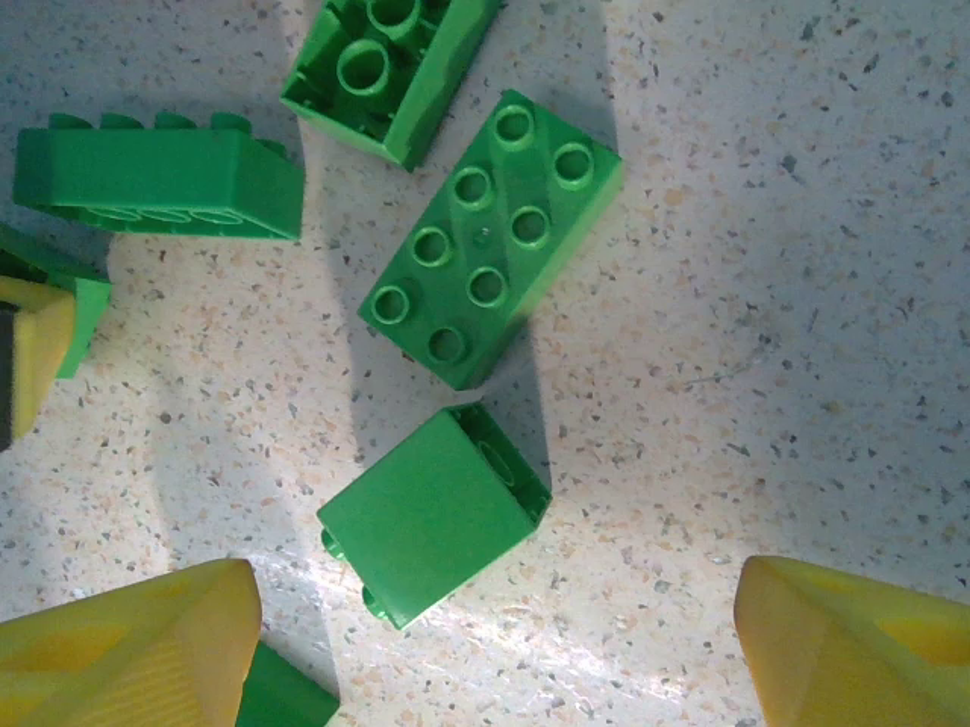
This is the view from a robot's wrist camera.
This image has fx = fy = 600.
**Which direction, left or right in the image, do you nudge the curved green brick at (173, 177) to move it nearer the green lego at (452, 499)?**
right

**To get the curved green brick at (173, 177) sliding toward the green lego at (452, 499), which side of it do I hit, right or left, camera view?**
left

